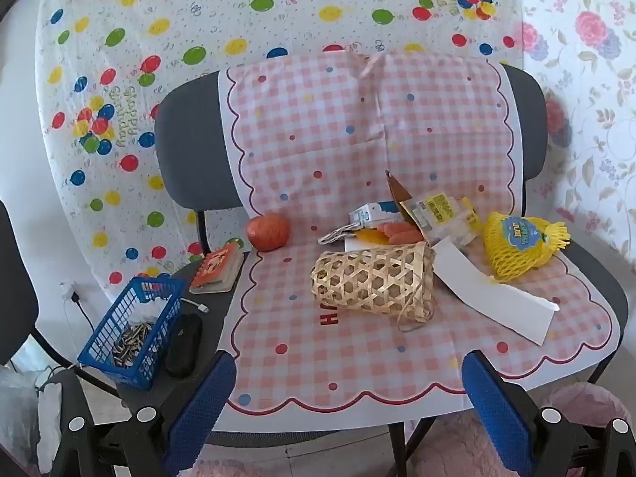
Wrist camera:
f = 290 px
Input: Looking at this photo, what's the depth of the pink checked cloth at (314,128)?
1. 45 cm
2. 32 cm
Output: 1. 45 cm
Input: Teleop here, how wide is the red apple so I can set the jaws?
1. 4 cm
2. 8 cm
Output: 2. 8 cm
Input: Who's closer to the camera, the blue basket or the red apple?
1. the red apple
2. the blue basket
Output: 2. the blue basket
